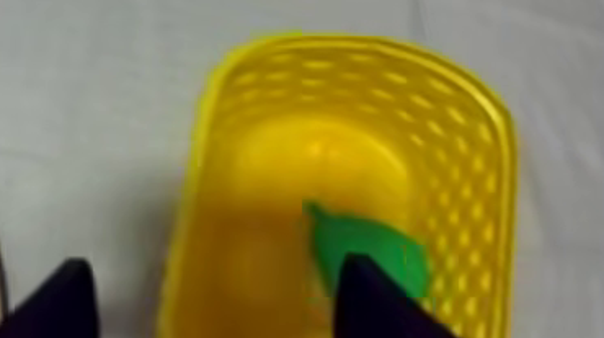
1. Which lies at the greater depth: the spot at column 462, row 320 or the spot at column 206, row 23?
The spot at column 206, row 23
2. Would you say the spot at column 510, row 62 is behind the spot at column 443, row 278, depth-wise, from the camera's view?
Yes
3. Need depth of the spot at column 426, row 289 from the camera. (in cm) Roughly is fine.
40 centimetres
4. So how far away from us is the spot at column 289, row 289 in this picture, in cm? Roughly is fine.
41 centimetres
